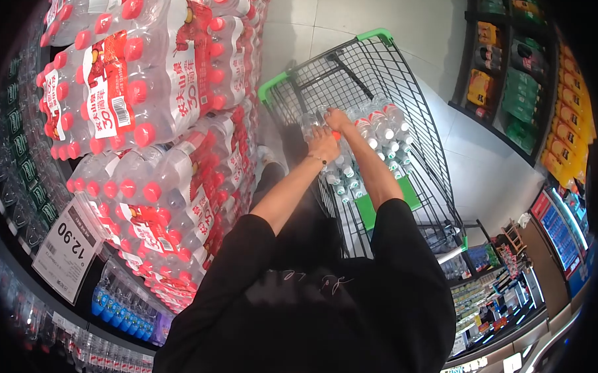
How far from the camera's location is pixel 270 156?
4.039 ft

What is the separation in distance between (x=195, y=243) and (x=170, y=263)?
102 mm

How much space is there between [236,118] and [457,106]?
55.40 inches

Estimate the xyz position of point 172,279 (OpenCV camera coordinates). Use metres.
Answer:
(-0.324, 0.238, 0.405)

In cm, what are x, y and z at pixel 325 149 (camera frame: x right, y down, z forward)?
(6.9, -9.5, 52.0)

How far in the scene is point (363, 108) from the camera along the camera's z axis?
28.30 inches

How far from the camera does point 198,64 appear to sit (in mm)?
270

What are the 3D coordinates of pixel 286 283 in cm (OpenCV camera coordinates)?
(-1.7, 14.3, 27.5)

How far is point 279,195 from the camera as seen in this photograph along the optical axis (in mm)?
389

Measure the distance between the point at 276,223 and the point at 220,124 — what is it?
12.00 inches

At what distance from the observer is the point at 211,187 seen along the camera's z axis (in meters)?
0.46

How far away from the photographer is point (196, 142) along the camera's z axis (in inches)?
14.51

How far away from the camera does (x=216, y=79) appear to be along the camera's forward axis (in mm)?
351

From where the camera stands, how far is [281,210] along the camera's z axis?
0.39 m

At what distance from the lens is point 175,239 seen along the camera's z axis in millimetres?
335

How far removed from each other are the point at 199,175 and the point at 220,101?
6.68 inches

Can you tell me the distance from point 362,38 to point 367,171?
1.029ft
